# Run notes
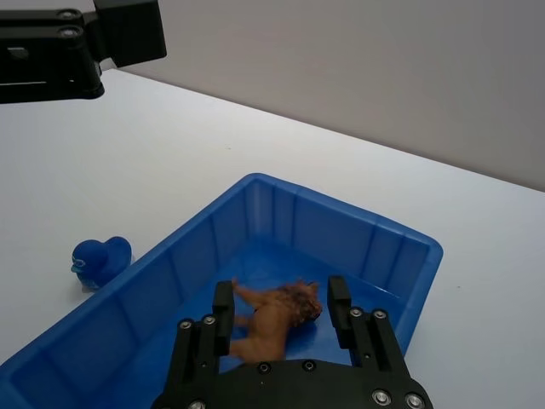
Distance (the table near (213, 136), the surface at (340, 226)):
31 centimetres.
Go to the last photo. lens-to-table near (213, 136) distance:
52 centimetres.
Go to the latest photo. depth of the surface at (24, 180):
44 centimetres.
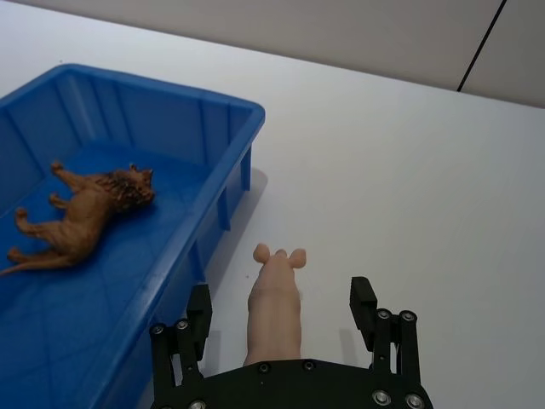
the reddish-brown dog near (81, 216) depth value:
23 centimetres.
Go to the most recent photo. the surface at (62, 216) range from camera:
25 centimetres.
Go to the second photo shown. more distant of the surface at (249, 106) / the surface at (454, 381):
The surface at (249, 106).
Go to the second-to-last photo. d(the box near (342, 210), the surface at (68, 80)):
22 centimetres.
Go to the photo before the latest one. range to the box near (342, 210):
28 centimetres.
